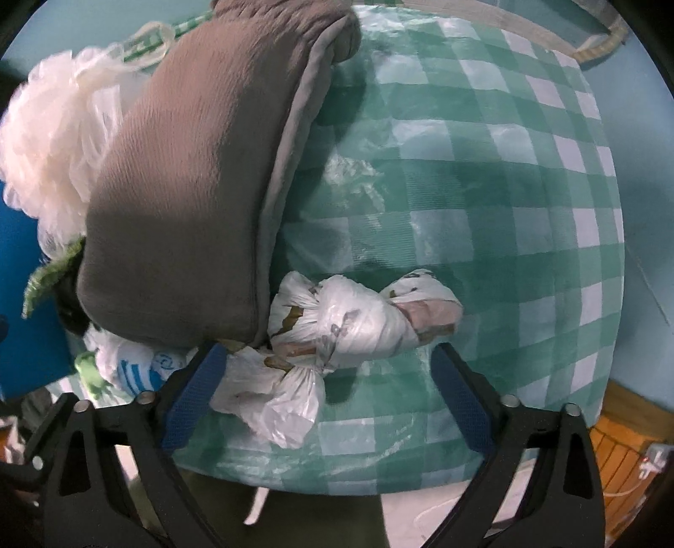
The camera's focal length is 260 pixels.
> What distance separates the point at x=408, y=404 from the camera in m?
0.125 m
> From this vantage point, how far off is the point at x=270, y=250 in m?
0.116 m
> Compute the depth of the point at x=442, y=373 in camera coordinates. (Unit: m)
0.094 m
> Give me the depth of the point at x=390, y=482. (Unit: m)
0.128 m
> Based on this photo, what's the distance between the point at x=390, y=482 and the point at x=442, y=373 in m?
0.103 m
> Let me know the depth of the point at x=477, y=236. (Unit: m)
0.118 m
